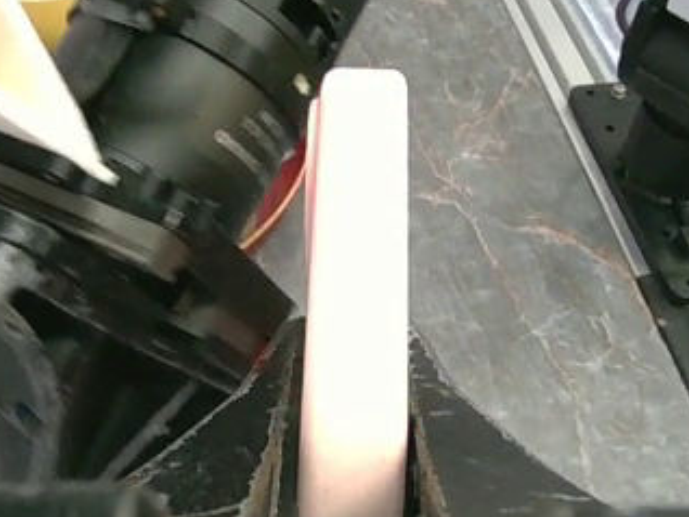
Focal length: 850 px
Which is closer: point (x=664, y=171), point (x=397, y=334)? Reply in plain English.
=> Between point (x=664, y=171) and point (x=397, y=334), the one closer to the camera is point (x=397, y=334).
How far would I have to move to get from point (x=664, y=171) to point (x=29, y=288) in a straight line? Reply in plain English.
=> Taking depth into account, point (x=664, y=171) and point (x=29, y=288) are 18.3 inches apart.
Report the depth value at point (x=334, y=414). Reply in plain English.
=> The distance between the lens and point (x=334, y=414) is 3.7 inches.
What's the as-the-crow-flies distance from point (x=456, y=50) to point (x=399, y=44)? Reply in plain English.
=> In the real scene, point (x=456, y=50) and point (x=399, y=44) are separated by 1.8 inches, point to point.
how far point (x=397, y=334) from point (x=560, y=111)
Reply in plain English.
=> Between point (x=397, y=334) and point (x=560, y=111), the distance is 21.9 inches.
